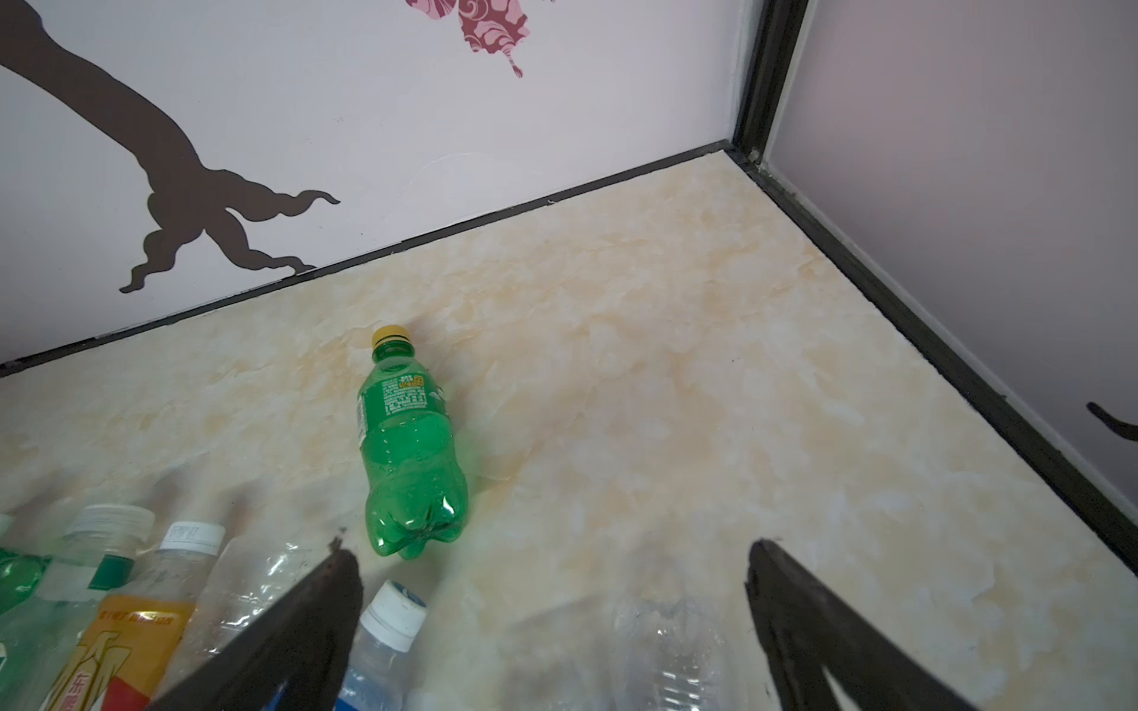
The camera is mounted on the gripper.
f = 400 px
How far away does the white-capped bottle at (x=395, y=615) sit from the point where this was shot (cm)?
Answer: 21.3 centimeters
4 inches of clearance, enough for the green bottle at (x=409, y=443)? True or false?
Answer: true
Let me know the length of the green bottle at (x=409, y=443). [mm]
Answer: 161 millimeters
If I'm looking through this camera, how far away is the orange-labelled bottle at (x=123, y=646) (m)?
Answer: 0.211 meters
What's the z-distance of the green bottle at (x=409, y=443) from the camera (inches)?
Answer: 9.9 inches
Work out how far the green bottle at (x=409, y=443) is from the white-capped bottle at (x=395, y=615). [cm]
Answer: 8.6 centimeters
